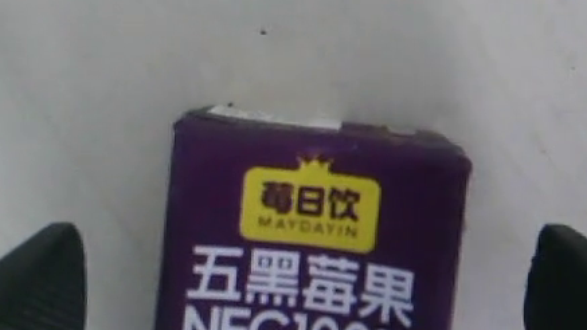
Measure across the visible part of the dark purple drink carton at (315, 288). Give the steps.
Physical size ≈ 4.8 cm
Endpoints: (161, 273), (451, 303)
Apparent size = √((451 − 161)² + (303 − 273)²) = 292 px
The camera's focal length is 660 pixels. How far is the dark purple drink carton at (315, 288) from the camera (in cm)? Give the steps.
Depth = focal length × physical size ÷ apparent size = 660 × 4.8 ÷ 292 = 10.8 cm
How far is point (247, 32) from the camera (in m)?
0.141
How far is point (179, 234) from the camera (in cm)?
11.0
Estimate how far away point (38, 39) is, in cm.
14.4
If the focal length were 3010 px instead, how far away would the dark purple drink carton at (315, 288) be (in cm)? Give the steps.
Depth = focal length × physical size ÷ apparent size = 3010 × 4.8 ÷ 292 = 49.5 cm
